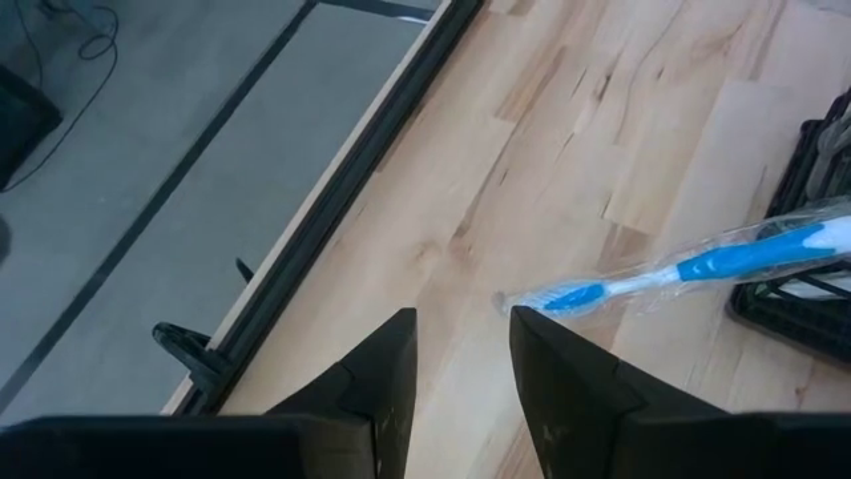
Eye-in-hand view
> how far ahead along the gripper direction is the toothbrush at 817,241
6.0 cm
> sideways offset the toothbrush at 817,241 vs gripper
Right by 14.1 cm
